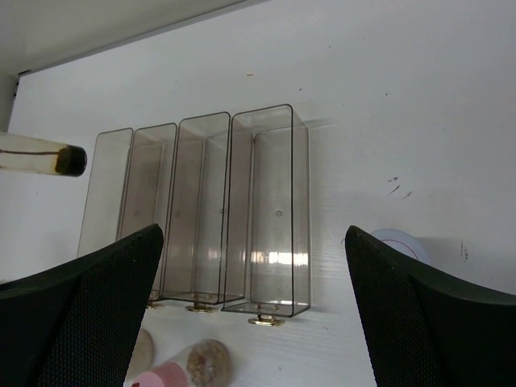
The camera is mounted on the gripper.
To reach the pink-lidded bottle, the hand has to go left.
